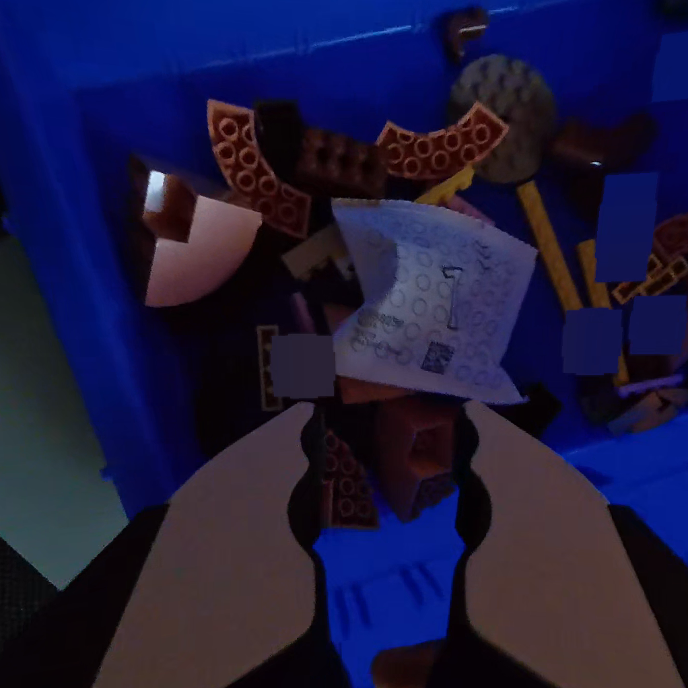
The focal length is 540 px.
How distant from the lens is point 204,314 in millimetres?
215

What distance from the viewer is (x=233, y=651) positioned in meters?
0.06

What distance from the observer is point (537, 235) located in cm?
23.4

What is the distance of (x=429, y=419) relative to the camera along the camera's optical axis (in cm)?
19.7

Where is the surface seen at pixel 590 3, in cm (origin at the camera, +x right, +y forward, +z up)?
(10.4, 24.8, 13.6)

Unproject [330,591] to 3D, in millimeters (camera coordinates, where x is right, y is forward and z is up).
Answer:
(-5, 168, -83)

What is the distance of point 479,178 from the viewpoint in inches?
9.33

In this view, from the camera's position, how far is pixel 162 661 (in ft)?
0.21

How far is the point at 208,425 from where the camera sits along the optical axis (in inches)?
8.26

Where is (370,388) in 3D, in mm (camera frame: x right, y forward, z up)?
(10, 195, -18)

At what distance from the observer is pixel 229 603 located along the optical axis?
0.233 feet

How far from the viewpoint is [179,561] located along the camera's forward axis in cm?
7.9
